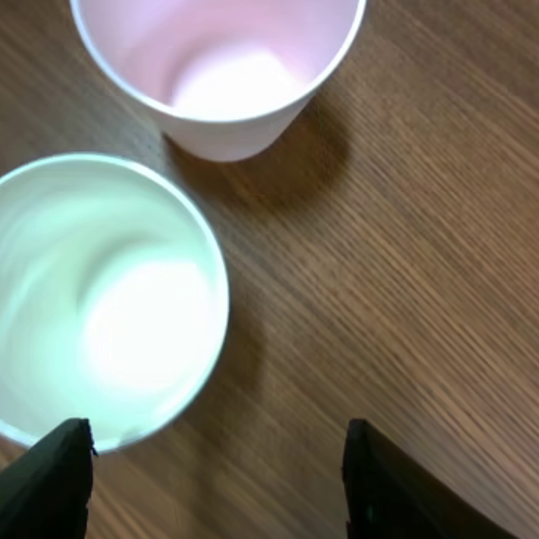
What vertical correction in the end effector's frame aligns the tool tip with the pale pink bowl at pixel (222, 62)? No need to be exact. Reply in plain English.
The gripper's vertical error to the pale pink bowl at pixel (222, 62), expressed in its own frame, is 6cm up.

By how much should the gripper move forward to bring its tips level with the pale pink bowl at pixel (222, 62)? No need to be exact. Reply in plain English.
Along the gripper's pointing direction, the pale pink bowl at pixel (222, 62) lies ahead of the fingertips by 15cm.

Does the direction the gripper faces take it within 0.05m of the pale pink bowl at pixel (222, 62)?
No.

